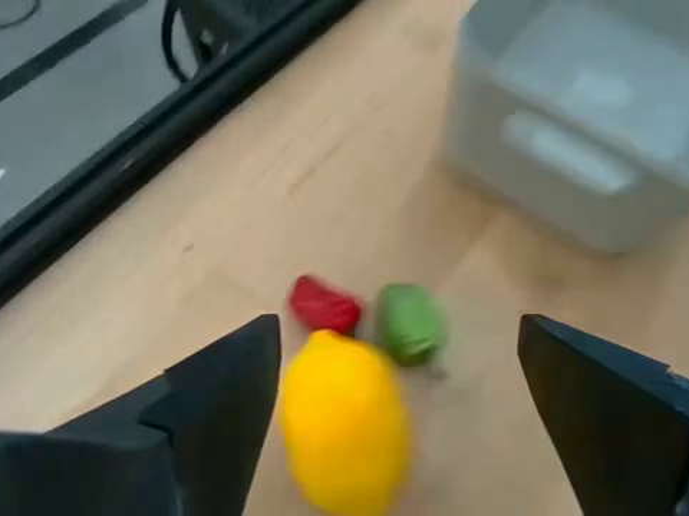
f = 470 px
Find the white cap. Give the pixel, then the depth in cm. I can't see the white cap here.
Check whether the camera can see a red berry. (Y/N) Y.
